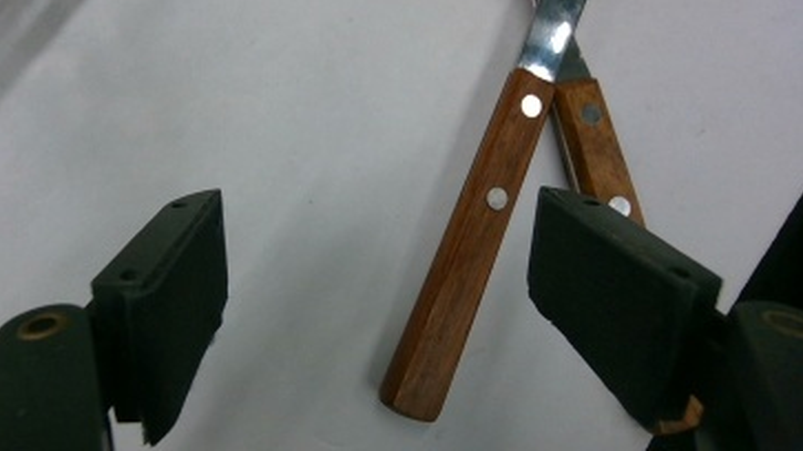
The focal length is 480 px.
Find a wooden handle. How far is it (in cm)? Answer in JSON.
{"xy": [414, 390], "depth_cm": 12.6}
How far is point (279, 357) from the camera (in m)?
0.134
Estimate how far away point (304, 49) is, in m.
0.144
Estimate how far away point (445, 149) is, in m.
0.142
